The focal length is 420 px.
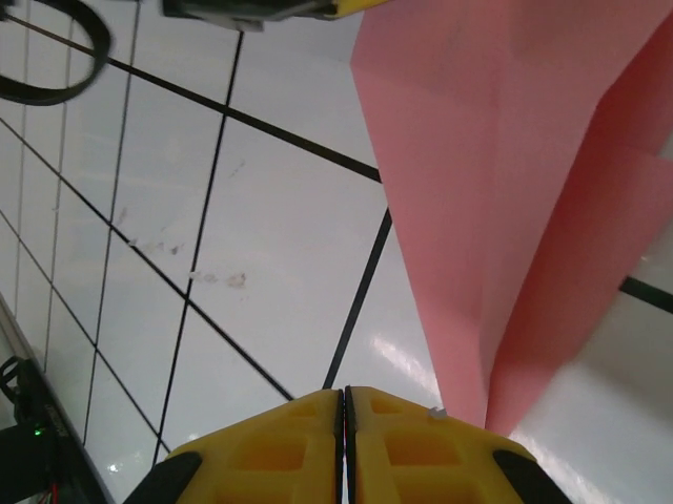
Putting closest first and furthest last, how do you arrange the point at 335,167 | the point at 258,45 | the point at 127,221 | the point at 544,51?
1. the point at 544,51
2. the point at 335,167
3. the point at 258,45
4. the point at 127,221

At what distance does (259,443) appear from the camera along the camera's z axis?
70 mm

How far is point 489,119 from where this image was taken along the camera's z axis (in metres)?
0.11

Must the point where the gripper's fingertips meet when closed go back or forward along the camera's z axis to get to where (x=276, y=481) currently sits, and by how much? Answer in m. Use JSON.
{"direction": "back", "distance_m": 0.036}

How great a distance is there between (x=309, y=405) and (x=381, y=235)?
0.07m

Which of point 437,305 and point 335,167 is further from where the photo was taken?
point 335,167

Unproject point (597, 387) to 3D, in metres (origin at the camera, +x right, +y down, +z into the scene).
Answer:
(0.065, 0.033, 0.103)

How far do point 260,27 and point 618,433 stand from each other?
136 mm

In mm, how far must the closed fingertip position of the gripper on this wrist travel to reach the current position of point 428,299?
51

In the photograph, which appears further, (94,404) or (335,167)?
(94,404)

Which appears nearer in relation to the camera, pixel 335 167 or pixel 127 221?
pixel 335 167

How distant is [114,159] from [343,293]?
0.20 metres

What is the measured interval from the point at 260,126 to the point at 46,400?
37.1 centimetres

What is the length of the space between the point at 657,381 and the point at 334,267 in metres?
0.10

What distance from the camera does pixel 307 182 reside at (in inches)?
6.30

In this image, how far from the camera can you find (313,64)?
15.3 cm

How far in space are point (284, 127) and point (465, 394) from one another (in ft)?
0.39

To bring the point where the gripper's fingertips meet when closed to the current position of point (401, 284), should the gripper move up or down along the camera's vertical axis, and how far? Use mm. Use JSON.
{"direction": "up", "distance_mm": 25}

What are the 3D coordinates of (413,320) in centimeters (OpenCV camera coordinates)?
(2.5, 2.1, 13.5)

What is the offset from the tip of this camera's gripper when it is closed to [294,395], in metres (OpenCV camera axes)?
(-0.019, 0.024, 0.080)

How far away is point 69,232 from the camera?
328 mm

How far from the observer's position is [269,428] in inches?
2.78

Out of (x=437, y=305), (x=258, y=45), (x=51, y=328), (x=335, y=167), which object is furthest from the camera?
(x=51, y=328)

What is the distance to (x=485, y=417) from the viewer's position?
122 millimetres

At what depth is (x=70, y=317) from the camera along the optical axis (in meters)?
0.34

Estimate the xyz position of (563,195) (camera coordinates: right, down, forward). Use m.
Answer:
(0.057, -0.015, 0.104)

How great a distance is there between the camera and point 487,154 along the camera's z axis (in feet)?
0.38
